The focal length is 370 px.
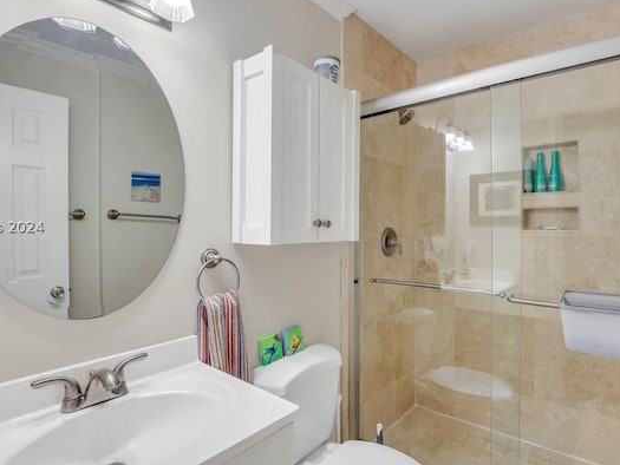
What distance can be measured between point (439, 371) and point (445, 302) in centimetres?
42

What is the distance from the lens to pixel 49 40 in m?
0.94

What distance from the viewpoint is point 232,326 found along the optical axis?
1.27m

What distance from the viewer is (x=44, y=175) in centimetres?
94

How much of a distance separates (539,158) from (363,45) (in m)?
1.14

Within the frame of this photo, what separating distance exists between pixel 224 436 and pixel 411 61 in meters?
2.47

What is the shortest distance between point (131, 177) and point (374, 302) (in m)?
1.39

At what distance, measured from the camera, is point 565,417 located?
1.91 meters

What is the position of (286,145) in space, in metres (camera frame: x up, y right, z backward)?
(0.30, -0.08, -1.27)

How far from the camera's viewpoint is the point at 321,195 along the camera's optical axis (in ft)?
4.70

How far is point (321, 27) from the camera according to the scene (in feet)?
5.73

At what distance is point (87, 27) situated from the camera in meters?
1.00

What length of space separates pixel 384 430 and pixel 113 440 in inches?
60.5

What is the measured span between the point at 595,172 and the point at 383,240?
43.3 inches

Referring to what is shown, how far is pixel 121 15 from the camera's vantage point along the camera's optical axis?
1067mm

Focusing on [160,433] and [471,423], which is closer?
[160,433]

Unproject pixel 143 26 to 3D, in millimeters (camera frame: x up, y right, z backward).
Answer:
(623, -502, -1115)

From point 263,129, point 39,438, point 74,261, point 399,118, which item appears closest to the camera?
point 39,438

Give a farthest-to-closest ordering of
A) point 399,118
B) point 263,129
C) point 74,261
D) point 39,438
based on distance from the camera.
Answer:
1. point 399,118
2. point 263,129
3. point 74,261
4. point 39,438

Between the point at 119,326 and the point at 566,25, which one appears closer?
the point at 119,326

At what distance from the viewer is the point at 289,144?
1.28 meters

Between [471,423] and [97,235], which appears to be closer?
[97,235]

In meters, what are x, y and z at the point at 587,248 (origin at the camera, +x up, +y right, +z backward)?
(-0.08, 1.40, -1.81)
